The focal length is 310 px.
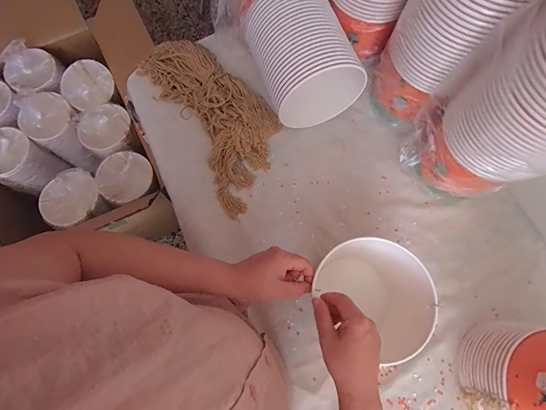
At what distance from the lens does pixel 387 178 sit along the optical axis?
2.007ft

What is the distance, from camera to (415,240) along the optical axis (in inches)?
22.94

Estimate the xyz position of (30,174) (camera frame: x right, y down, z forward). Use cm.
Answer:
(-77.2, -9.7, 95.7)

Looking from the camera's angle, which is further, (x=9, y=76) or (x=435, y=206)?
(x=9, y=76)

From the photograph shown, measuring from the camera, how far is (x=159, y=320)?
236mm

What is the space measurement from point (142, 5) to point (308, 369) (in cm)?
197.5

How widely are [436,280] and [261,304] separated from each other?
0.315 metres

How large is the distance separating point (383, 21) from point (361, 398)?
0.573m

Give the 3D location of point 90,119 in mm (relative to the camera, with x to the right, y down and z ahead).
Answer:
(-575, -270, 952)

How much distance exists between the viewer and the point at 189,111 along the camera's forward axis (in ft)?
2.103

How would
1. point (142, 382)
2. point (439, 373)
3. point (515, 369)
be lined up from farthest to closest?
point (439, 373) → point (515, 369) → point (142, 382)

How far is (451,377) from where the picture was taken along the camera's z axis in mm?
521

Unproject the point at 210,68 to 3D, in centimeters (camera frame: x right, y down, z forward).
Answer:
(-12.5, -27.2, 61.4)

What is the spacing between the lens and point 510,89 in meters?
0.381

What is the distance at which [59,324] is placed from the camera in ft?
0.591

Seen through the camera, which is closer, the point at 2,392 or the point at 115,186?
the point at 2,392

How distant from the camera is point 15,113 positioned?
952 millimetres

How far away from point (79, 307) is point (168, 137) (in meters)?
0.497

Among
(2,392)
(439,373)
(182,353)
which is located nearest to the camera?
(2,392)

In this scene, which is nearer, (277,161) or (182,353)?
(182,353)

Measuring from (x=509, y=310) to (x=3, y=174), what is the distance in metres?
1.294

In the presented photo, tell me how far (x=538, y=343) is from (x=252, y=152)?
0.509 metres

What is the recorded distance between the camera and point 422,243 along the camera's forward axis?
58.2 centimetres
